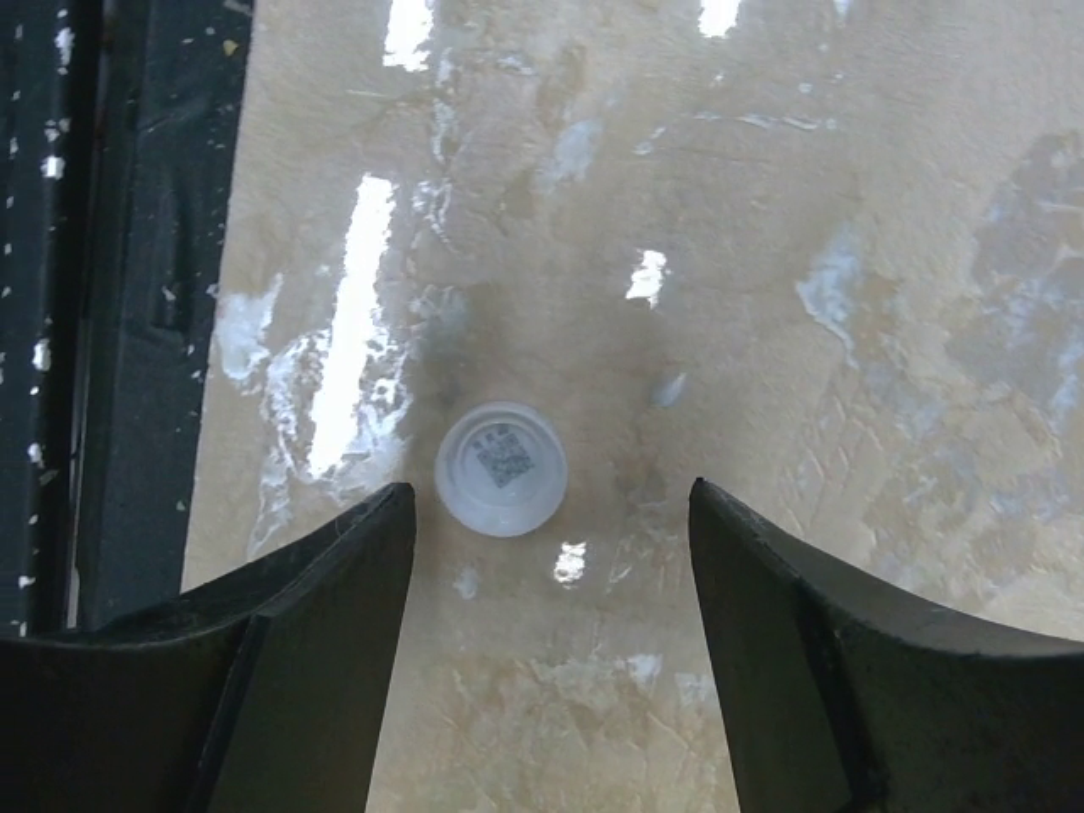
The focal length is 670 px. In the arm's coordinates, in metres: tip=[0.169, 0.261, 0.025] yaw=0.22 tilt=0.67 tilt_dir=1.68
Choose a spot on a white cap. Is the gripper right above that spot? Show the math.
White cap: pixel (500, 468)
Going straight down, the gripper lands at: (543, 472)
Offset right in the image ~ -0.011 m
Offset up in the image ~ 0.001 m
Image right, in the arm's axes = (cos(yaw), sin(yaw)) = (cos(0.22), sin(0.22)) = (0.976, 0.218)
Image up, in the arm's axes = (-sin(yaw), cos(yaw)) = (-0.218, 0.976)
Move = offset right * image right + offset up * image up = -0.011 * (0.976, 0.218) + 0.001 * (-0.218, 0.976) = (-0.011, -0.001) m
Target = tip + move = (0.169, 0.261) + (-0.011, -0.001) = (0.158, 0.260) m
Length of the move = sqrt((-0.011)**2 + (-0.001)**2) = 0.011 m
Lined up (within 0.02 m)? 0.011 < 0.02, so yes
